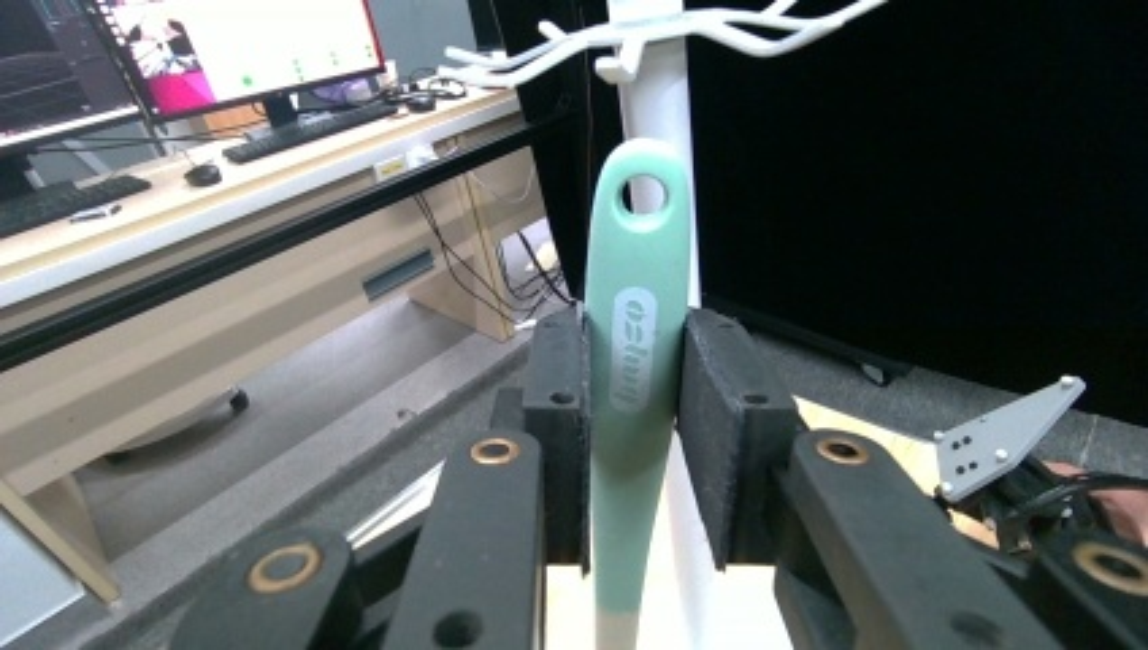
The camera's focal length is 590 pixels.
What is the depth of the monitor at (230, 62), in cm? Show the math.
Physical size ≈ 62.3 cm
Opposite edges: (123, 62), (383, 62)
Size in the image = 383 − 123 = 260 px
Depth = focal length × physical size / size in the image = 590 × 62.3 / 260 = 141.4 cm
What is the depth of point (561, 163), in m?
1.527
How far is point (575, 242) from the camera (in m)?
1.670
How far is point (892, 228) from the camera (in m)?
1.180
